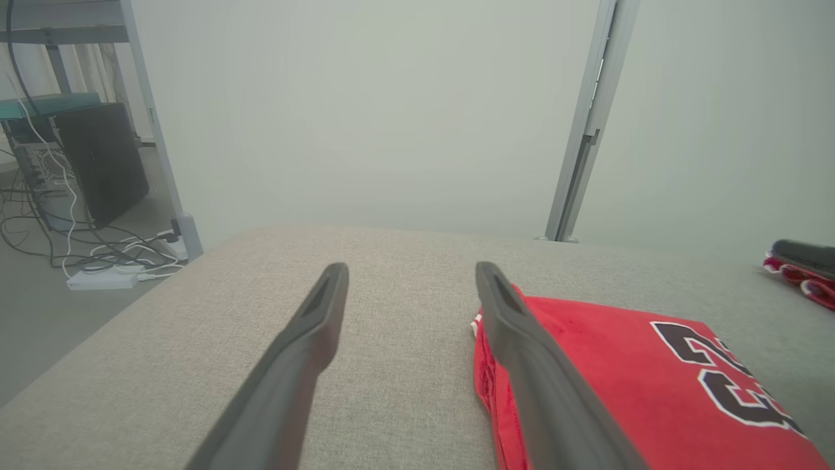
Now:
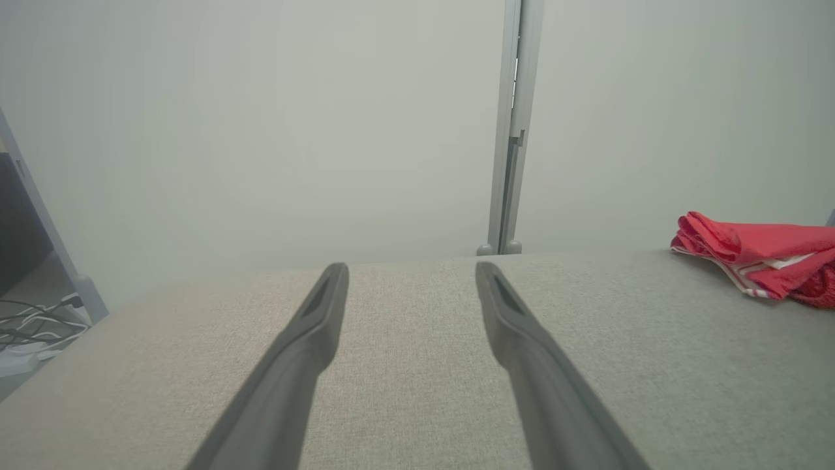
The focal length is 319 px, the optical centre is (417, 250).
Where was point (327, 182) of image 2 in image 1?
[405, 158]
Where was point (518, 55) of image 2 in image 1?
[604, 56]
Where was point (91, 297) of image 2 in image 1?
[190, 232]
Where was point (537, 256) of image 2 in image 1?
[596, 246]
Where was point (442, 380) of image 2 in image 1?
hidden
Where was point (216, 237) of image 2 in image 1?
[302, 195]
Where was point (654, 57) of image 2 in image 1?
[746, 71]
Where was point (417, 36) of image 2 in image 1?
[509, 29]
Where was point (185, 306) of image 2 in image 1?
[291, 240]
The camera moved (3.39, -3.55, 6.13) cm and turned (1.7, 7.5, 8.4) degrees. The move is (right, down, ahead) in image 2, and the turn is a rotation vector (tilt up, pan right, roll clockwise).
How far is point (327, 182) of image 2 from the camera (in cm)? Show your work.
Same point in image 1: (405, 158)
Lens distortion: small
With the camera's turn undone = (405, 158) rotated by (-1.7, -7.5, -8.4) degrees = (350, 173)
Shift in x = 350 - 327 = 23 px
Pixels from centre = 350 - 417 = -67 px
Depth = (focal length * move right - pixels from centre * move ahead) / shift = (319 * 3.39 - (-67) * 6.13) / 23 = (1081.41 - (-410.71)) / 23 = 1492.12 / 23 = 64.9 cm
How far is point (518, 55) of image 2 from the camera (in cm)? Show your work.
Same point in image 1: (604, 56)
Lens distortion: small
With the camera's turn undone = (604, 56) rotated by (-1.7, -7.5, -8.4) degrees = (522, 59)
Shift in x = 522 - 518 = 4 px, too small to triangulate
Depth ≈ 62.4 cm
